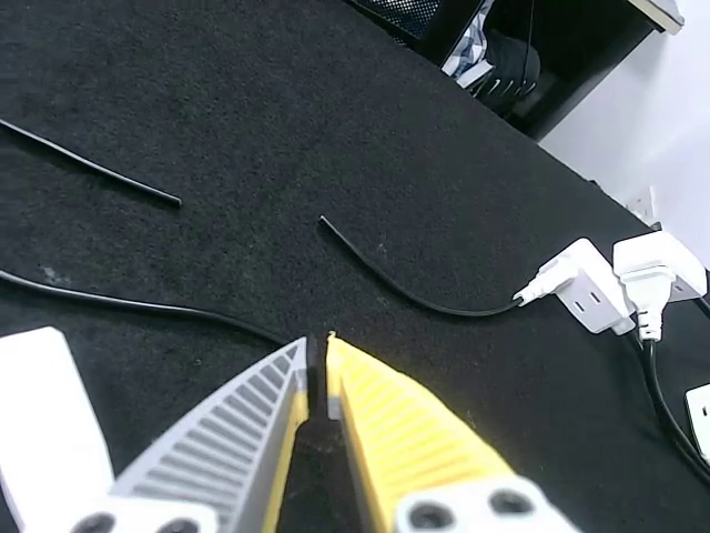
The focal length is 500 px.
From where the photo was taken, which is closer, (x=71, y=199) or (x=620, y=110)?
(x=71, y=199)

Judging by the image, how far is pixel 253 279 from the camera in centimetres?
20.6

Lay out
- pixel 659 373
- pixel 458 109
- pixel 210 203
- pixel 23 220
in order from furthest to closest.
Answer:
1. pixel 458 109
2. pixel 659 373
3. pixel 210 203
4. pixel 23 220

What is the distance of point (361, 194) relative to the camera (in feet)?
0.88

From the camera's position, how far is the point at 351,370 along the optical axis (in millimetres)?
125

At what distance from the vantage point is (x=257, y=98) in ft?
0.89

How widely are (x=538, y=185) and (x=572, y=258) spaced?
9.4 centimetres

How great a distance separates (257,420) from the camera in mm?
99

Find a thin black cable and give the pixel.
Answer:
[134,305]

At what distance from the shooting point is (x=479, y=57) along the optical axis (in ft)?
2.57

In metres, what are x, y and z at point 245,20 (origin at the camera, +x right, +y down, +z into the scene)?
(-0.059, -0.145, 0.306)

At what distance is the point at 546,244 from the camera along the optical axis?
12.79 inches

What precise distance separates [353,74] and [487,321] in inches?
7.11

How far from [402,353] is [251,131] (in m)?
0.13

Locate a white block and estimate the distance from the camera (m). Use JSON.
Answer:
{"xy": [33, 411], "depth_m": 0.123}

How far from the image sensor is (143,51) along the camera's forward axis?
25.0 cm

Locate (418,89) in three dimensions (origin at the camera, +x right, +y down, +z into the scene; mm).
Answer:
(53, -122, 360)

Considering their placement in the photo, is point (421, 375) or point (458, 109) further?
point (458, 109)

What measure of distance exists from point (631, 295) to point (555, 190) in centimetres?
11.9
